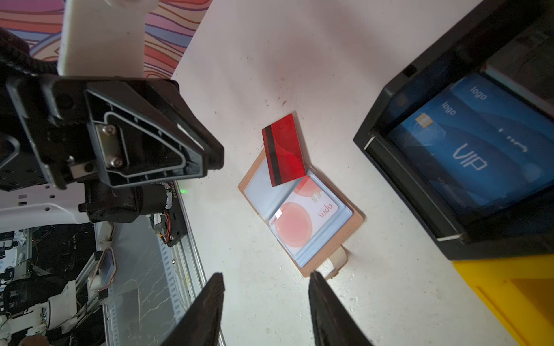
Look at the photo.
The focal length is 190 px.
- Would the blue credit card at pixel (476, 139) lead if the blue credit card at pixel (476, 139) and the red credit card at pixel (283, 153) got reeled in toward the camera together?
- Yes.
- If this photo were printed on thin paper and held up to a light, would the blue credit card at pixel (476, 139) look to the left or right of the red credit card at pixel (283, 153) when seen from the front?
- Right.
- To shove the blue credit card at pixel (476, 139) toward the middle of the image, which side of it do you press on, right or left?
- Right.
- Would the blue credit card at pixel (476, 139) take up less of the picture if it were relocated to the red credit card at pixel (283, 153)'s position?
- Yes.
